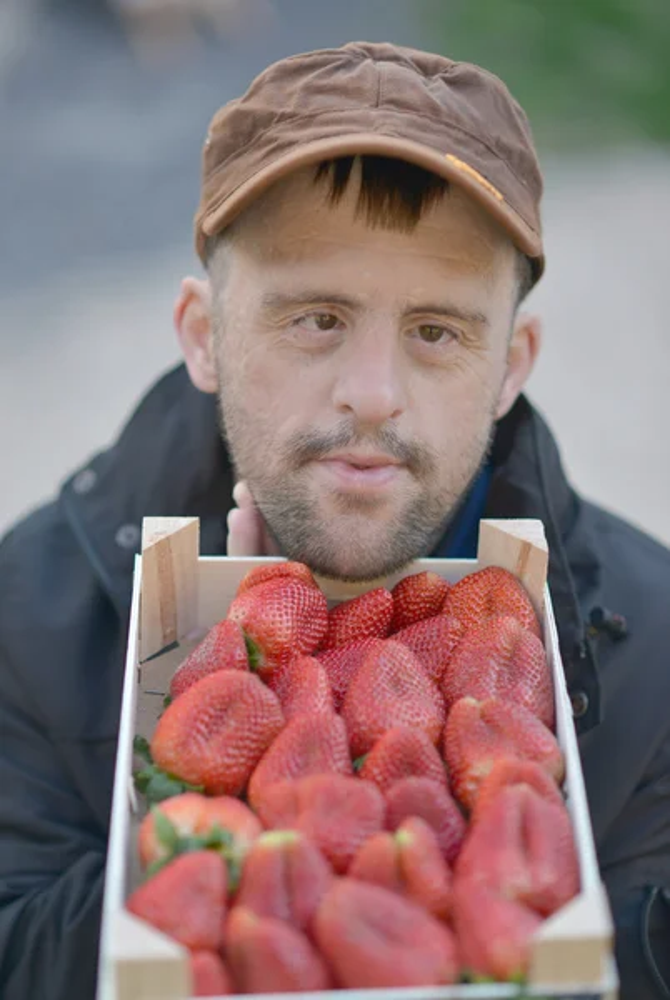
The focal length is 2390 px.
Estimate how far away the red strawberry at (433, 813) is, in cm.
100.8
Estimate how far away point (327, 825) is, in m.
0.996
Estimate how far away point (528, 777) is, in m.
1.012
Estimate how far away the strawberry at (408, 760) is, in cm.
103.6
